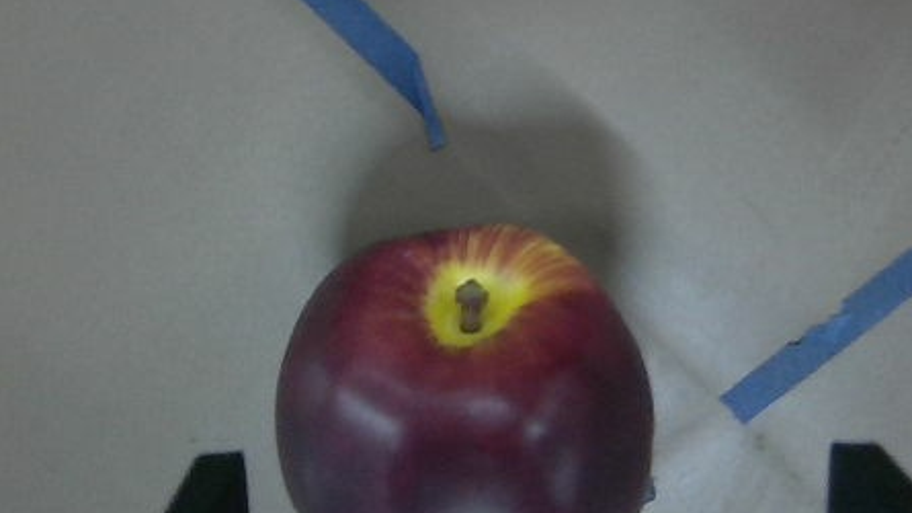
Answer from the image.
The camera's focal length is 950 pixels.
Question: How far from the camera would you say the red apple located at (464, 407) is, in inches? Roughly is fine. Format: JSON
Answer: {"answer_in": 7}

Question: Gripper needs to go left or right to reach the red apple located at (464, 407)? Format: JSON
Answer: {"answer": "left"}

